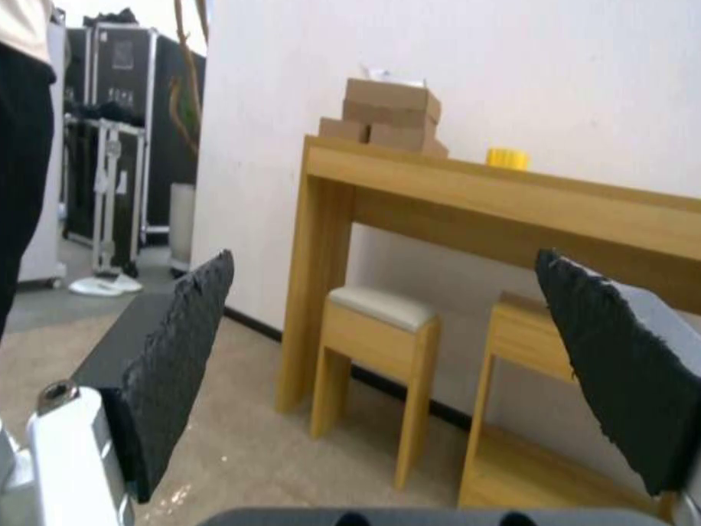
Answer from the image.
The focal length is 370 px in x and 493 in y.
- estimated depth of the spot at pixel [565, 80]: 51.0 in
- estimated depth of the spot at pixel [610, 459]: 49.3 in
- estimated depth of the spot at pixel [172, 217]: 103.3 in
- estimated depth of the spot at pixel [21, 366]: 53.3 in
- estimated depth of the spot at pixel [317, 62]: 69.6 in
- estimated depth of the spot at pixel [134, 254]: 96.5 in
